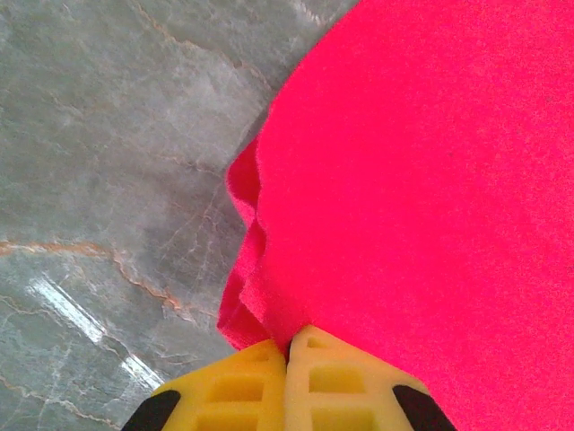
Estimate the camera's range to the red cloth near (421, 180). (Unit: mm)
221 millimetres

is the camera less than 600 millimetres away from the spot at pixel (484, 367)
Yes

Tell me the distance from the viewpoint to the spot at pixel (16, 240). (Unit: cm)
16.8 centimetres

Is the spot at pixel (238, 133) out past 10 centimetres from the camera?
Yes

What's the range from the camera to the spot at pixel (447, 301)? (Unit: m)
0.228 metres

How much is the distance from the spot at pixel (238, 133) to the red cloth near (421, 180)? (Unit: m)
0.118 metres

